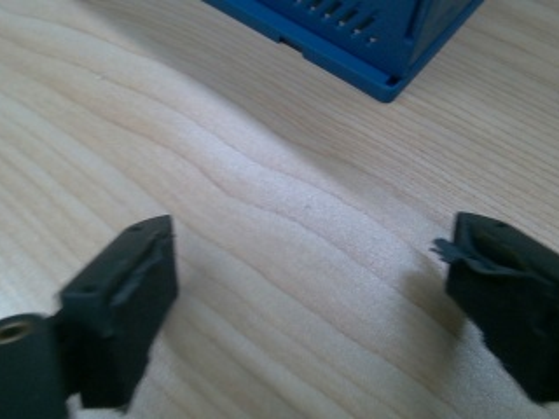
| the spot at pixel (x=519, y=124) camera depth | 133 millimeters. |
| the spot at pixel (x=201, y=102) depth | 138 millimeters. |
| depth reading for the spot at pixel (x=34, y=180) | 124 millimeters. |
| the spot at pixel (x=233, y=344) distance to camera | 101 millimeters. |
